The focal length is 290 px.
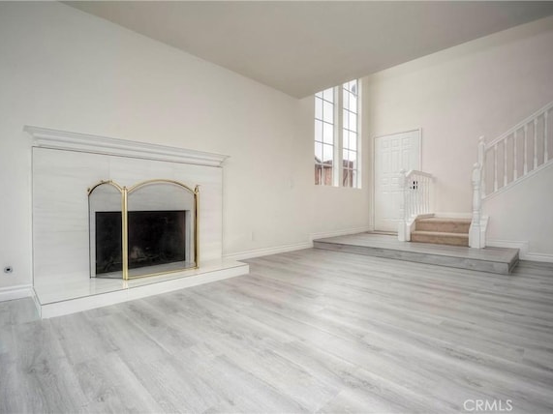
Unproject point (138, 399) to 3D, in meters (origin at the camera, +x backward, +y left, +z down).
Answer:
(-1.22, 0.59, 0.83)

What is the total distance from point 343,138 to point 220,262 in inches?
161

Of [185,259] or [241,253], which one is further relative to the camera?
[241,253]

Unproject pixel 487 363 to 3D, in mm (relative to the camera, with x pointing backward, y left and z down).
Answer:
(-1484, -1095, 811)

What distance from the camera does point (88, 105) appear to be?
2866 millimetres

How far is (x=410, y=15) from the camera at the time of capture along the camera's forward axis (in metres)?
2.84

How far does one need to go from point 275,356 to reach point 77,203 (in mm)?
2358

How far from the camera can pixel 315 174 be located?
5641mm

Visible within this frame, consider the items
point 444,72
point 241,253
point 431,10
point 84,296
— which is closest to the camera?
point 84,296

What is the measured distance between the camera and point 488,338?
5.77ft

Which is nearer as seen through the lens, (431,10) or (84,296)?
(84,296)

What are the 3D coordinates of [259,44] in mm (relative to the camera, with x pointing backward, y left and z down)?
(-3388, 207, -1928)

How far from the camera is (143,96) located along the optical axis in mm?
3243

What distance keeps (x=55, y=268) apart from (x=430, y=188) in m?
6.33

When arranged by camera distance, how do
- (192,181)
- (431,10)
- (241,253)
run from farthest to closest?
(241,253)
(192,181)
(431,10)

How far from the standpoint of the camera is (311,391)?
4.18 ft

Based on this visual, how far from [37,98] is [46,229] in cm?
121

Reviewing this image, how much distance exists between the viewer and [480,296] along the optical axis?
2.55 metres

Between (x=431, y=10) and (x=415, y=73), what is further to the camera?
(x=415, y=73)

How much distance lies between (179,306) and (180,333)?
0.54m

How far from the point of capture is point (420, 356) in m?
1.56

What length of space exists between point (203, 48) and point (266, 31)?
879 millimetres

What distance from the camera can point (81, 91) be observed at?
111 inches
